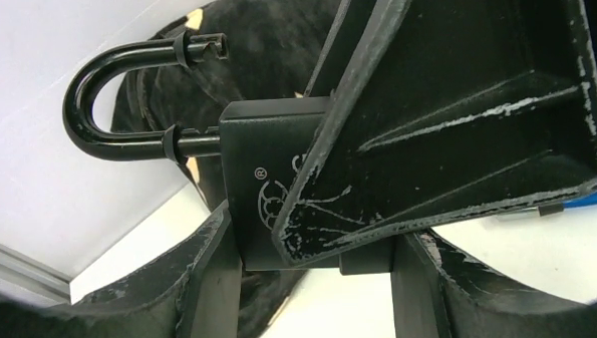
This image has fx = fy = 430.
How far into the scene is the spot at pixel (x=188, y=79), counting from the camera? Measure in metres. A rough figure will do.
Roughly 0.50 metres
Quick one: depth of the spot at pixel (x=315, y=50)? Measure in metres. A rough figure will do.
Roughly 0.44 metres
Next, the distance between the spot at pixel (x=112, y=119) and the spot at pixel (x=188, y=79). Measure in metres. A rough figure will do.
Roughly 0.20 metres
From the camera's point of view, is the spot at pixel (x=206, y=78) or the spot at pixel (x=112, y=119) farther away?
The spot at pixel (x=112, y=119)
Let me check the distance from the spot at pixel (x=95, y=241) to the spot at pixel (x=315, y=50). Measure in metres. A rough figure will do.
Roughly 0.51 metres
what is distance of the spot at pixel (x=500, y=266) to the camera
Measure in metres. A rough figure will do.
Roughly 0.40 metres
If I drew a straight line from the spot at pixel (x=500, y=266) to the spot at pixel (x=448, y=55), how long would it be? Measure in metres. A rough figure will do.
Roughly 0.36 metres
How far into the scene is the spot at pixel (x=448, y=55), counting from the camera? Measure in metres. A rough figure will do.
Roughly 0.09 metres
